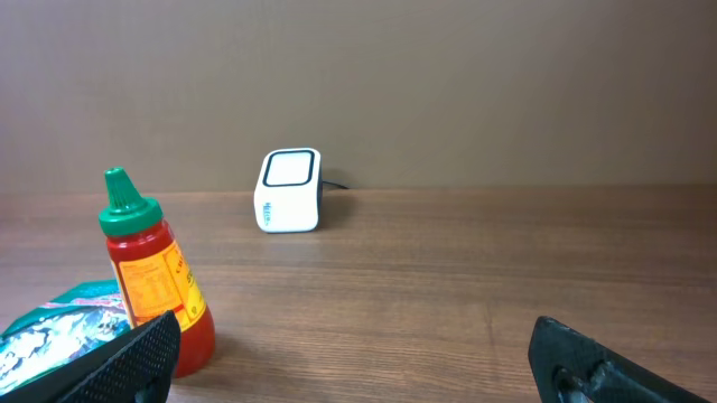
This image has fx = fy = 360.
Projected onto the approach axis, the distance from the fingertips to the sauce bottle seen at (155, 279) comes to 0.145 m.
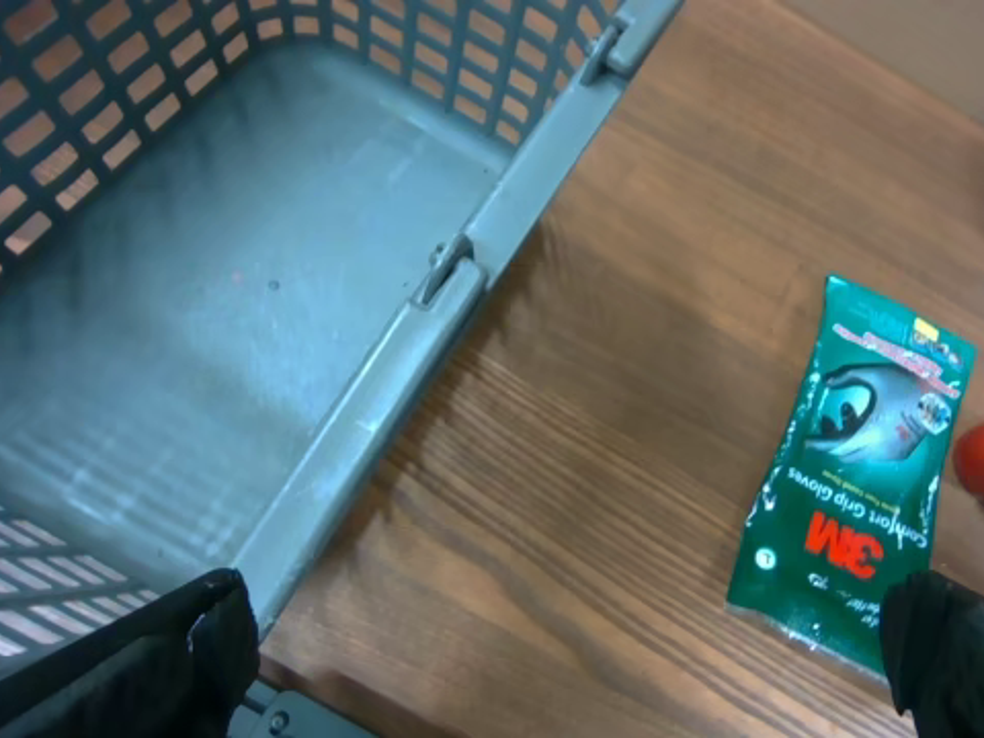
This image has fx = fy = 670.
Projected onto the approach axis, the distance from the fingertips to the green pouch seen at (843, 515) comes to 0.309 m.
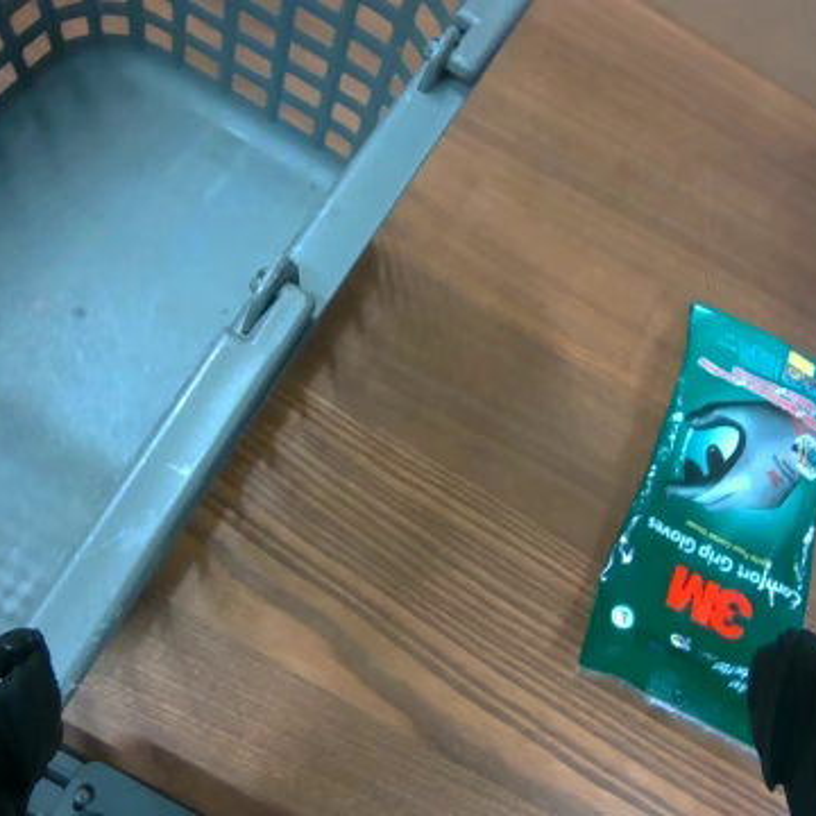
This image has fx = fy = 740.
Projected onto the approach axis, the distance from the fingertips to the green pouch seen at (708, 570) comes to 0.309 m.
